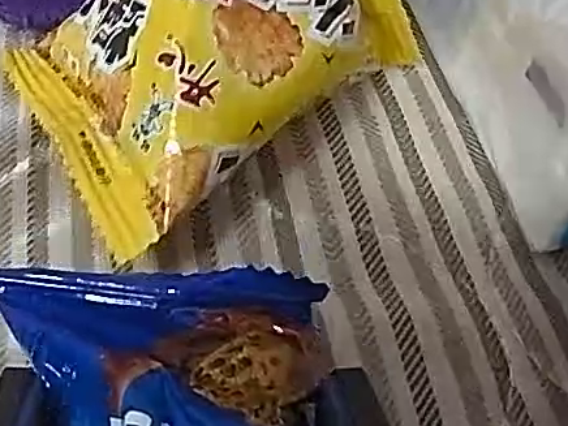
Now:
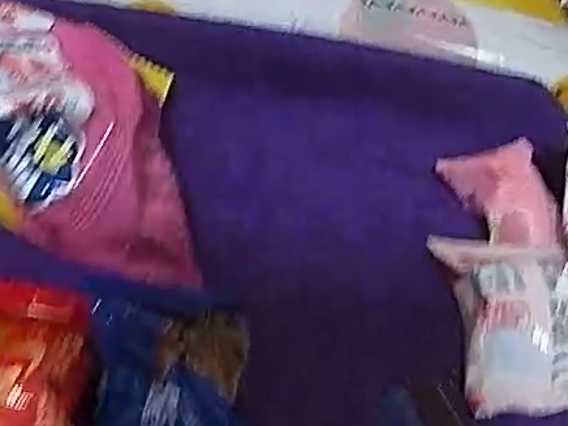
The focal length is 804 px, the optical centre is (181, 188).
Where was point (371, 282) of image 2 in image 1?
out of view
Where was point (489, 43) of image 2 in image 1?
out of view
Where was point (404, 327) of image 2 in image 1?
out of view
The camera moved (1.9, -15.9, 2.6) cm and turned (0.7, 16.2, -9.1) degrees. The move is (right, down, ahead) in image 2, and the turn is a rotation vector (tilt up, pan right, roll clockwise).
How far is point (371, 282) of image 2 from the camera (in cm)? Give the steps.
Match in image 1: out of view, so can't triangulate
Estimated depth ~ 29.1 cm
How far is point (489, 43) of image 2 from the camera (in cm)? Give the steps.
Match in image 1: out of view, so can't triangulate
Estimated depth ~ 37.7 cm
